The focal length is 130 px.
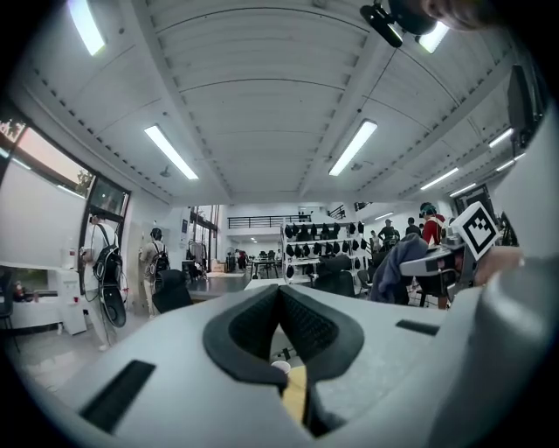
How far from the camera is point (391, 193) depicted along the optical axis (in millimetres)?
4019

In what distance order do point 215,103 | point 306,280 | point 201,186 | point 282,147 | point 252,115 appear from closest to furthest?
point 215,103 < point 252,115 < point 282,147 < point 306,280 < point 201,186

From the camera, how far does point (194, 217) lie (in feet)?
17.118

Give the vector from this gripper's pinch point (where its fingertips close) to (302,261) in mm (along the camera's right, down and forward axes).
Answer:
(526, 812, 2655)

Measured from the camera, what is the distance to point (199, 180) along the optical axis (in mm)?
2819

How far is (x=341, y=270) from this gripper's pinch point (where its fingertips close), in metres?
1.391

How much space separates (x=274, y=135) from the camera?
1832 millimetres

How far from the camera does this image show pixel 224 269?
6.510 m

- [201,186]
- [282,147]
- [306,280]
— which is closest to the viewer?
[282,147]

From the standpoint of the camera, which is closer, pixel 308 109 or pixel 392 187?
pixel 308 109

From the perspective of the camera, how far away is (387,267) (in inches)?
7.85

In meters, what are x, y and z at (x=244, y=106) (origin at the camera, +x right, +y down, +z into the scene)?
(-0.421, -1.433, 1.317)

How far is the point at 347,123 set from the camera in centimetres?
149.5

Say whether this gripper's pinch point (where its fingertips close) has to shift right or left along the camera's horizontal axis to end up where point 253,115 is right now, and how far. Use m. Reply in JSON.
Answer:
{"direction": "left", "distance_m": 0.329}

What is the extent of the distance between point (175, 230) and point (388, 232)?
7.135 metres

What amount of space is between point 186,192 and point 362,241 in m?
4.918

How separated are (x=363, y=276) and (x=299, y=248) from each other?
1.680 metres

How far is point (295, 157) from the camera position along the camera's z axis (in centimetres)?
236.6

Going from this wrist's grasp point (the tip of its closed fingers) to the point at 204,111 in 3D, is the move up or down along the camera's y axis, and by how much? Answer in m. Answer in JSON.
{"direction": "up", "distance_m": 1.475}

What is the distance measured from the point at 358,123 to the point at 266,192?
2784 millimetres

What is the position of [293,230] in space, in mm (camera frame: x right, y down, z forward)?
(331, 205, 2875)

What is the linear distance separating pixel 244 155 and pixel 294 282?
8.811 ft

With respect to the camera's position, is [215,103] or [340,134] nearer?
[215,103]

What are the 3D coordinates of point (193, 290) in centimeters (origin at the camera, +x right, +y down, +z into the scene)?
(-232.9, 192.6, 304.3)

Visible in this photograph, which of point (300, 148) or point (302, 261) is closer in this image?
point (300, 148)

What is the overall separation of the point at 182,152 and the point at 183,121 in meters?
0.849

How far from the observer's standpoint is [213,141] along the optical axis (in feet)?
5.978
